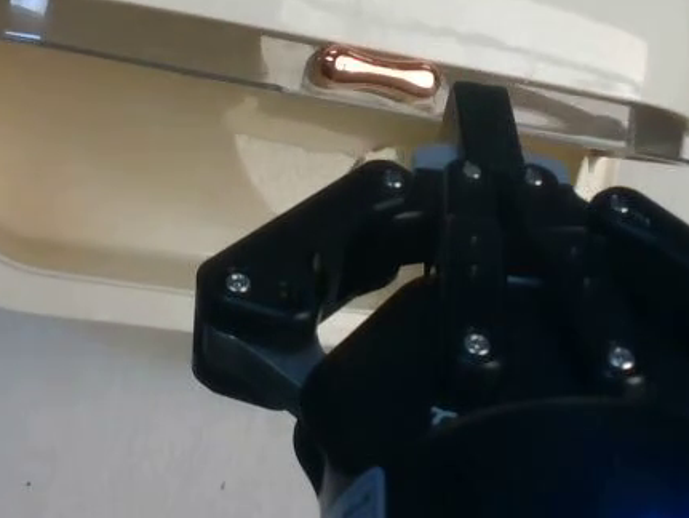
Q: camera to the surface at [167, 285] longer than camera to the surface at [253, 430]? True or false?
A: False
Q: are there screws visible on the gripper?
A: yes, several
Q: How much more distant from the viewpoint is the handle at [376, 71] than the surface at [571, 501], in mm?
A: 227
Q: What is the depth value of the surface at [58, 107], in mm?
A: 568
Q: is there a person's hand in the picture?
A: no, just a robot gripper
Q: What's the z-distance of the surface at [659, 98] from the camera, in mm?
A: 378
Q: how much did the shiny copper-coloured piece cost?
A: can't tell from the photo
